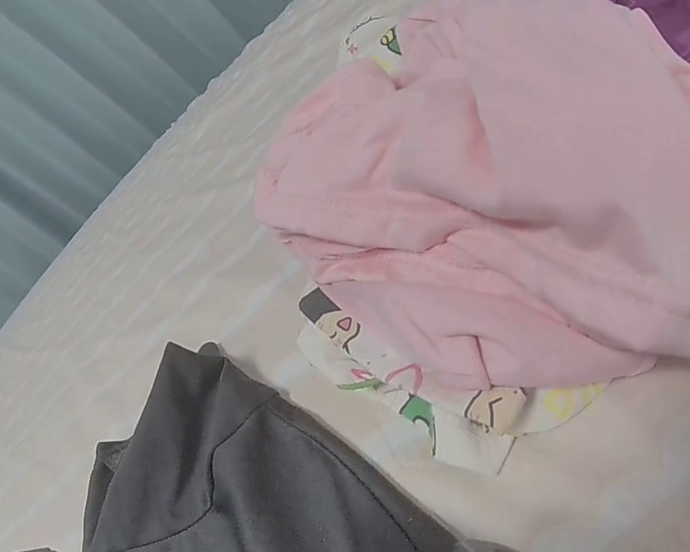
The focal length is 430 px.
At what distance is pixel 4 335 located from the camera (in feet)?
3.131

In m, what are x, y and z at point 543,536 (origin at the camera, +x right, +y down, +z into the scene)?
(0.069, 0.081, 0.124)

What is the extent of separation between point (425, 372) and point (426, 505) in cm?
5.1

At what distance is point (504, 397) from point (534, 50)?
11.0cm

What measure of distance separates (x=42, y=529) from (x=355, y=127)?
403mm

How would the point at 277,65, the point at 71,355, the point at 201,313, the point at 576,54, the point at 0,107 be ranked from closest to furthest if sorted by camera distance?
the point at 576,54
the point at 201,313
the point at 71,355
the point at 277,65
the point at 0,107

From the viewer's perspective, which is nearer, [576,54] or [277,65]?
[576,54]

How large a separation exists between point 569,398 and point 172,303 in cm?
33.9

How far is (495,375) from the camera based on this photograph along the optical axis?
14.1 centimetres

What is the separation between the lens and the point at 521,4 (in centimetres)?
14.2

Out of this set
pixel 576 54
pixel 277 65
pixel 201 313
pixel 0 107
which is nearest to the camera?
pixel 576 54

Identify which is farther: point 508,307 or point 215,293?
point 215,293

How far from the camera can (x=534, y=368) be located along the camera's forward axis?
13.6 centimetres

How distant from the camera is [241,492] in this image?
6.93 inches

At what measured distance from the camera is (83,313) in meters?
0.551

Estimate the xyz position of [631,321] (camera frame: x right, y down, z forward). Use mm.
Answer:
(77, 10, 109)

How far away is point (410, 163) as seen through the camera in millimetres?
158

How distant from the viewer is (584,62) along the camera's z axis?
4.75 inches

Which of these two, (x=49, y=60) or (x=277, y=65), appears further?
(x=49, y=60)

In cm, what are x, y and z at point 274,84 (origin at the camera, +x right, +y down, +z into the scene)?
(-9.3, -28.0, 60.6)

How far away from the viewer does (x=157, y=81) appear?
1.201 metres

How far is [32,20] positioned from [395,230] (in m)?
1.396

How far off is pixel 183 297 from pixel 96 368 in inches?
5.68
